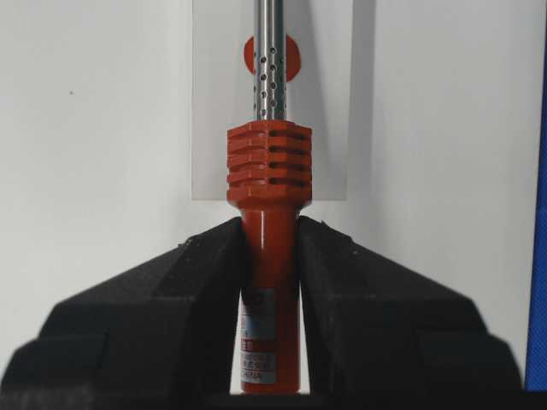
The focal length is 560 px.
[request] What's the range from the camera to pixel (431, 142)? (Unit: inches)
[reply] 8.6 inches or so.
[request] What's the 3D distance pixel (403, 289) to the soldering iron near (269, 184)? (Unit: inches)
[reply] It's about 2.7 inches.
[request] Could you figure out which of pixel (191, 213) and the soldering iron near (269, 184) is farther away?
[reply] I think pixel (191, 213).
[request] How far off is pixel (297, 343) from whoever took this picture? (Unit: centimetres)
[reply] That's 15.1 centimetres.
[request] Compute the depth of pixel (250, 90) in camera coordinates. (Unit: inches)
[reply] 7.7 inches from the camera.
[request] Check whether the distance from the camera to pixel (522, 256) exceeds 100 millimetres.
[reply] yes
